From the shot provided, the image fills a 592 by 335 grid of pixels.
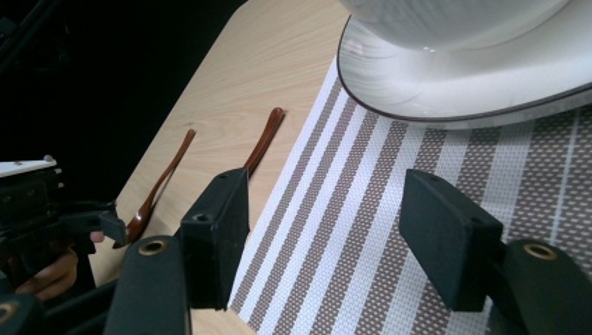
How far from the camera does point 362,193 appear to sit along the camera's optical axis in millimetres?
163

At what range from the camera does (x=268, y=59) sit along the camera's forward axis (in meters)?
0.376

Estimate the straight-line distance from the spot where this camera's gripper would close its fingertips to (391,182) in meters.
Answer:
0.057

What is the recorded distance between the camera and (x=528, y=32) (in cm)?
13.2

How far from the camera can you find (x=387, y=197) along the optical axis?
5.91 inches

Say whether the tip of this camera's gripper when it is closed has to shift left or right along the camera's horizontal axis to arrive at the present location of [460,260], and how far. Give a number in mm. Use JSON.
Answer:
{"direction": "right", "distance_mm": 28}

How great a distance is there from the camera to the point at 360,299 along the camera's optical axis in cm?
13.3

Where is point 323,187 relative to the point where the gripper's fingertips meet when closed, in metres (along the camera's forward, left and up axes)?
(0.075, -0.008, -0.006)

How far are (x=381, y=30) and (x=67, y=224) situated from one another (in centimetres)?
35.0

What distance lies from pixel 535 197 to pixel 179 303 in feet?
0.388

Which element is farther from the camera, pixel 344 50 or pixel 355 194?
pixel 344 50

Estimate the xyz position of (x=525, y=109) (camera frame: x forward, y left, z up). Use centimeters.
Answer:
(9.2, -7.0, 1.8)

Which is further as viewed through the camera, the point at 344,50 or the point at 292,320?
the point at 344,50

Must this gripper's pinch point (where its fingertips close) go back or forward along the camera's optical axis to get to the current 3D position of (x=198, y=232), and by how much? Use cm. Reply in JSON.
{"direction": "back", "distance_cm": 4.3}

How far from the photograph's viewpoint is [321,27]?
31.2 centimetres

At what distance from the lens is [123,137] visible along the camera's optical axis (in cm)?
111.8

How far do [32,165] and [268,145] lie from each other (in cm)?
24.9

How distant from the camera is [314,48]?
0.974 feet

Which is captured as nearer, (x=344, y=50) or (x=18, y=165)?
(x=344, y=50)

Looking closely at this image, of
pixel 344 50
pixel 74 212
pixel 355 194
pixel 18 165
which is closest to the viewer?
pixel 355 194

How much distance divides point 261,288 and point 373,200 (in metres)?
0.085

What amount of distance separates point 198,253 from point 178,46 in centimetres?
131.1

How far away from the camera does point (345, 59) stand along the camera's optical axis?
0.608ft

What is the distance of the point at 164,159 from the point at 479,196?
0.463m

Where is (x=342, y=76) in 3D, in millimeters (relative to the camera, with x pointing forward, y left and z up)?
(172, -27, 52)

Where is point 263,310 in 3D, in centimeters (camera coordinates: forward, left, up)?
(17.1, 1.8, -8.1)

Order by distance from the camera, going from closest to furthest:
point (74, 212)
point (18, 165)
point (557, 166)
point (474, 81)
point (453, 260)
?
1. point (453, 260)
2. point (557, 166)
3. point (474, 81)
4. point (18, 165)
5. point (74, 212)
